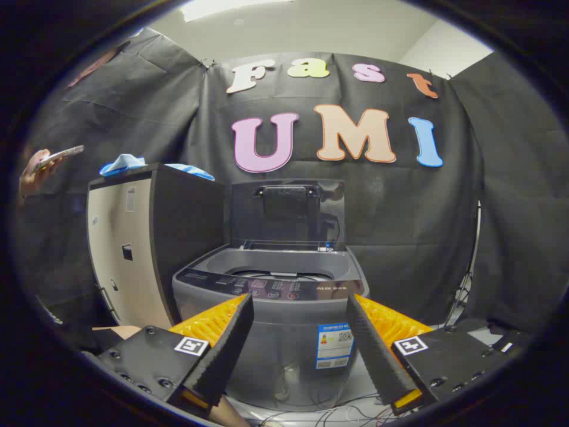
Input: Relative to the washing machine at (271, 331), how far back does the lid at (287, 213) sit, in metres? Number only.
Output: 0.313
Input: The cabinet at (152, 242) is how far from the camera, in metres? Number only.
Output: 0.295
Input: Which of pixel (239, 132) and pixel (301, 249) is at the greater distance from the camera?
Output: pixel (239, 132)
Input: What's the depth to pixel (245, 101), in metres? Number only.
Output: 0.795
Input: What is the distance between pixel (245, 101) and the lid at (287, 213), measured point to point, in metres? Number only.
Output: 0.710
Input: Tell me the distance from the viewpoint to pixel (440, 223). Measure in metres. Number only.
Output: 0.624
